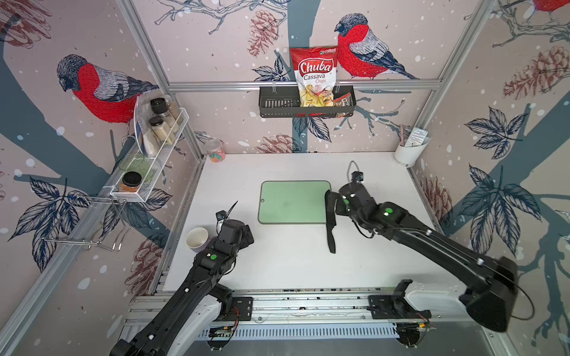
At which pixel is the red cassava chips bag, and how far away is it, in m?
(315, 68), 0.805 m
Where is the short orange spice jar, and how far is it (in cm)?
(131, 181), 60.0 cm
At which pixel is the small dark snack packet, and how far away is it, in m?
(345, 101), 0.869 m
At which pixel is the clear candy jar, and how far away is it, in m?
(216, 152), 1.180 m
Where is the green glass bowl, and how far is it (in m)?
(137, 163), 0.715 m
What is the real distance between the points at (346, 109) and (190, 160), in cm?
87.6
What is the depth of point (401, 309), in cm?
64.5
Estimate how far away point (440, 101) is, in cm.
98.8
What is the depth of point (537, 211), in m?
0.603
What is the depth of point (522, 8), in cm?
62.9
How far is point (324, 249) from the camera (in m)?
0.893
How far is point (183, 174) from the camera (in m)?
1.187
